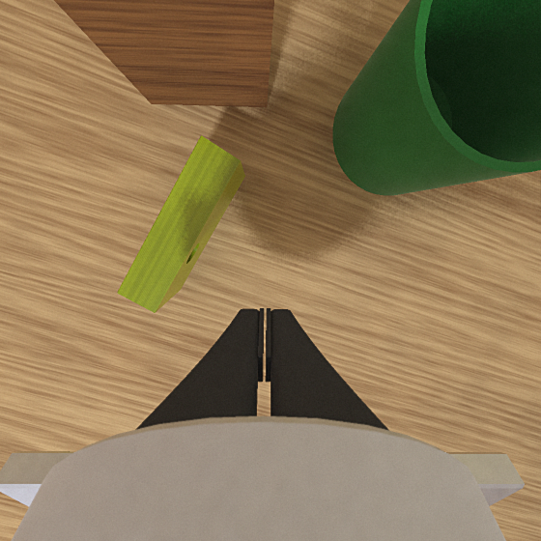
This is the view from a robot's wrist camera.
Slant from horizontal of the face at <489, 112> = 90°
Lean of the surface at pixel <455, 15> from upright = 0°
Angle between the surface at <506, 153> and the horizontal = 90°
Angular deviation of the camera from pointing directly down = 11°
